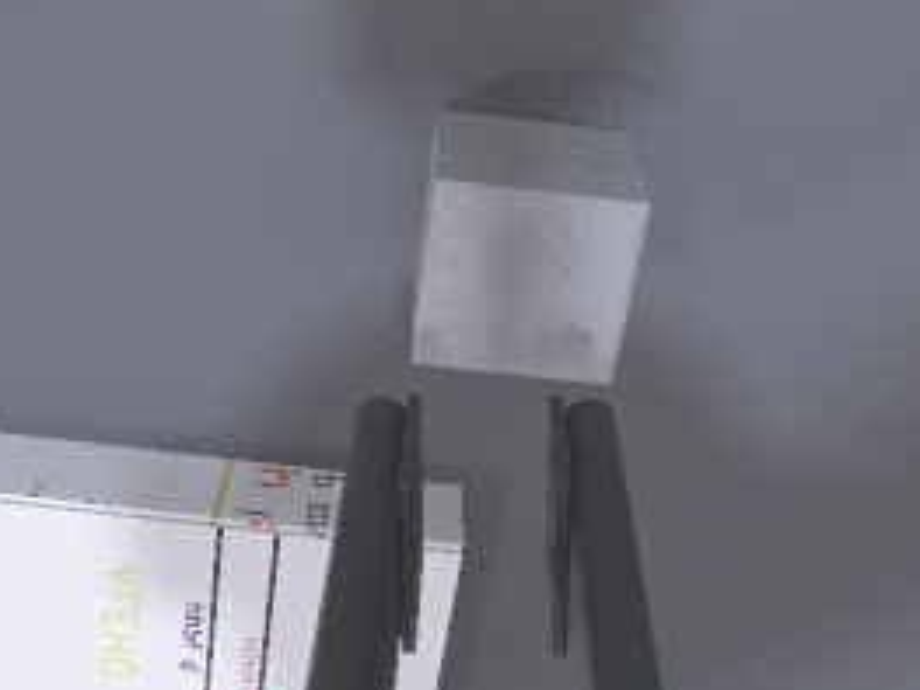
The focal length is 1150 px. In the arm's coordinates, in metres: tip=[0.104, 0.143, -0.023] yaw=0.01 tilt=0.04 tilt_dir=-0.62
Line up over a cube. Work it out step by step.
Cube: pixel (526, 246)
Going straight down, the gripper lands at: (479, 344)
Error right in the picture ≈ 0.006 m
Error up in the picture ≈ 0.014 m
Picture right, in the arm's axes = (cos(yaw), sin(yaw)) = (cos(0.01), sin(0.01)) = (1.000, 0.010)
Picture up, in the arm's axes = (-sin(yaw), cos(yaw)) = (-0.010, 1.000)
Move = error right × picture right + error up × picture up = 0.006 × (1.000, 0.010) + 0.014 × (-0.010, 1.000) = (0.006, 0.014) m
New position = tip + move = (0.104, 0.143) + (0.006, 0.014) = (0.110, 0.157) m
Length of the move = √(0.006² + 0.014²) = 0.015 m
Lined up before moving (within 0.02 m)? 0.015 < 0.02, so yes
